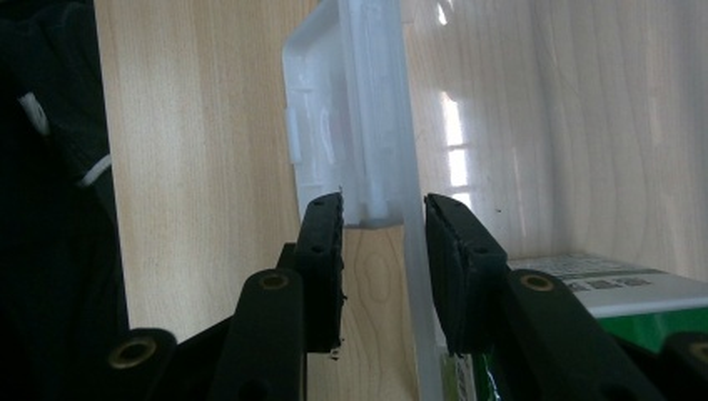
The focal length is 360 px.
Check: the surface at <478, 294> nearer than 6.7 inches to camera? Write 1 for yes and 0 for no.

1

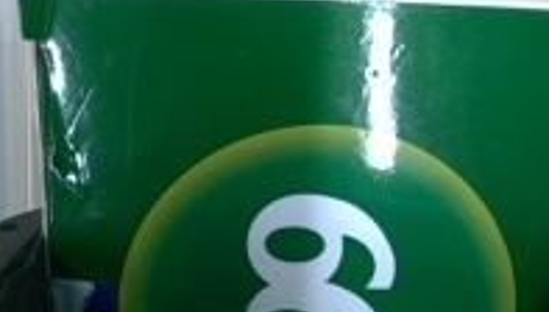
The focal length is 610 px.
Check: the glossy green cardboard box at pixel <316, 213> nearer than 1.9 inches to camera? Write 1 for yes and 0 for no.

0

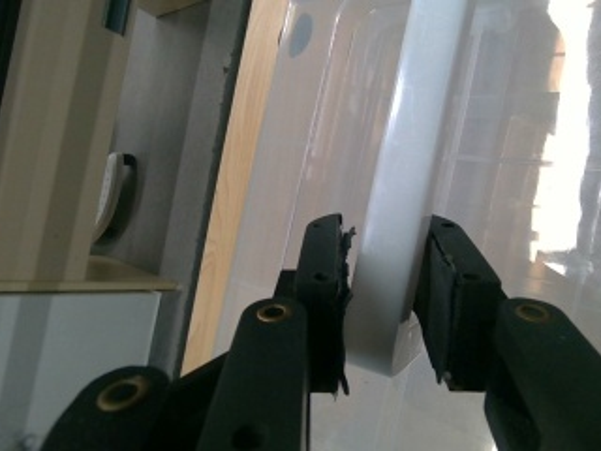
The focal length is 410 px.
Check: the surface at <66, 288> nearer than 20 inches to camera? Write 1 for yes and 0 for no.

0

